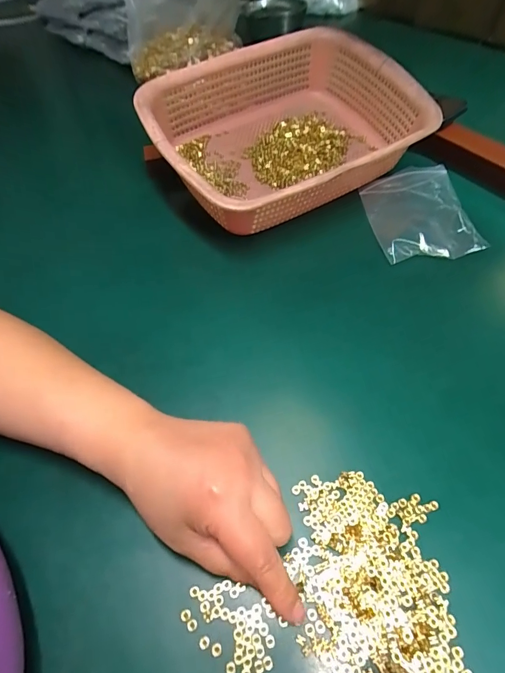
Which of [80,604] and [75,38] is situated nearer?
[80,604]

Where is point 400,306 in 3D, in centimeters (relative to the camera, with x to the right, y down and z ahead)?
(16.5, -3.3, 43.1)

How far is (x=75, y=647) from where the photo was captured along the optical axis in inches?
8.41

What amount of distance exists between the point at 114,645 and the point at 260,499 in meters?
0.114

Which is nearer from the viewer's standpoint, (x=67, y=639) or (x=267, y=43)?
(x=67, y=639)

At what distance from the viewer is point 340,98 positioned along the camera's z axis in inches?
21.33

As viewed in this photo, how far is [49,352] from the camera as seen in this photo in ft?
0.927

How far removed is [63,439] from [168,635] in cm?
12.7

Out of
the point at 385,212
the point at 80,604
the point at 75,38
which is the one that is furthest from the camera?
the point at 75,38

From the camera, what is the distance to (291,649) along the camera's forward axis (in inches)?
8.09

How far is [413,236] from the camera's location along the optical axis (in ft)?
1.282

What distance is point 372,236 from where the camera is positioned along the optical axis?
393mm

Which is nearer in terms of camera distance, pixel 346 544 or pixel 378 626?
pixel 378 626

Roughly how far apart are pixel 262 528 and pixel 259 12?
0.913m

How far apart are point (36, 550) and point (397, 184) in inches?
19.35

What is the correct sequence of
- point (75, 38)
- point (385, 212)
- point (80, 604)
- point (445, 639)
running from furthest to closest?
point (75, 38)
point (385, 212)
point (80, 604)
point (445, 639)

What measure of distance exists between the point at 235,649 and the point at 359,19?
1.217 meters

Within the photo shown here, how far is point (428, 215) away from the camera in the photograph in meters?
0.403

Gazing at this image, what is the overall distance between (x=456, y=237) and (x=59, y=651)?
1.468 feet

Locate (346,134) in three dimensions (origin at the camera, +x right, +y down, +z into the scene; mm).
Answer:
(123, -264, 506)

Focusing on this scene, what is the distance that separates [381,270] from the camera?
1.337 ft

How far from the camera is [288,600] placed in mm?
203

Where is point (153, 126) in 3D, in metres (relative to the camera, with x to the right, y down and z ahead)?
(-0.101, -0.215, 0.397)
